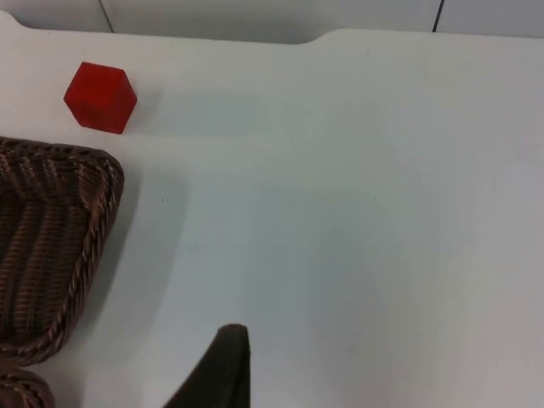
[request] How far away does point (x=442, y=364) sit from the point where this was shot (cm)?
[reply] 43.7 centimetres
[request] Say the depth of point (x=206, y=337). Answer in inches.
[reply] 18.0 inches
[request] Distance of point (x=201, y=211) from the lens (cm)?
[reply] 51.4 centimetres
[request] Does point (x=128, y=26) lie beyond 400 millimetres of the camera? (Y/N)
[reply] Y
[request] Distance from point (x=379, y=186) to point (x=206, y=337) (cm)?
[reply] 22.2 centimetres
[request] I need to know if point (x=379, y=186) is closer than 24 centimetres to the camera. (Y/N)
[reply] N
